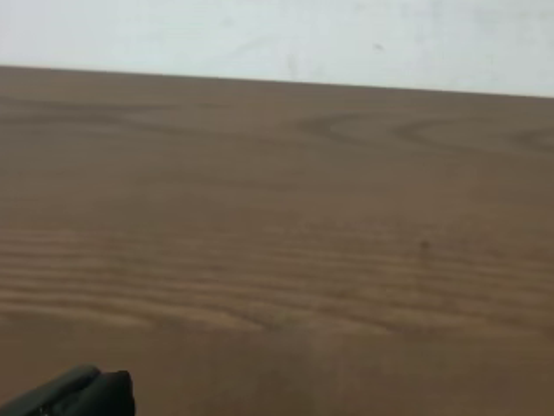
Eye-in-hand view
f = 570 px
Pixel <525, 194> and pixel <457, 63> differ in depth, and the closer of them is pixel <525, 194>.
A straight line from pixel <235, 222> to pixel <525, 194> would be 8.9 in long.
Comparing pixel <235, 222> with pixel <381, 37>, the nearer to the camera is pixel <235, 222>.
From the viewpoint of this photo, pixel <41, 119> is 21.4 in away.
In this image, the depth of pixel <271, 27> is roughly 23.0 in.
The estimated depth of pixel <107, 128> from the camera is 20.8 in.
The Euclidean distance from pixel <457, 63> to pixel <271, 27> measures 7.7 in.
